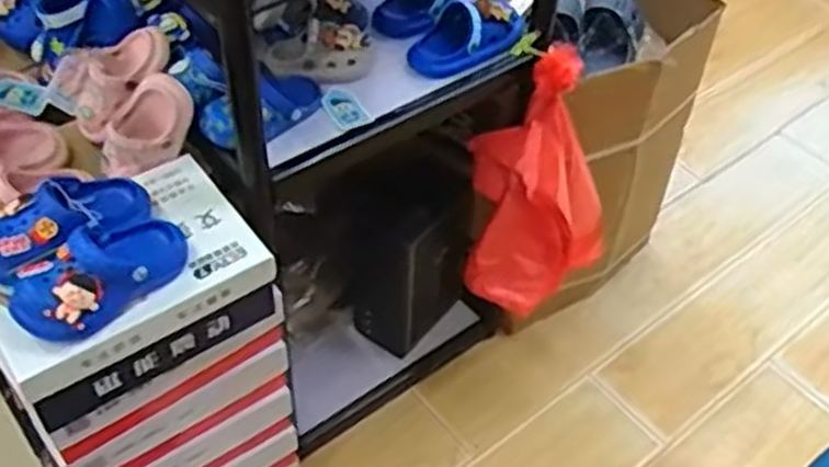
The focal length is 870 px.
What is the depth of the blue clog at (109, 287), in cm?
92.5
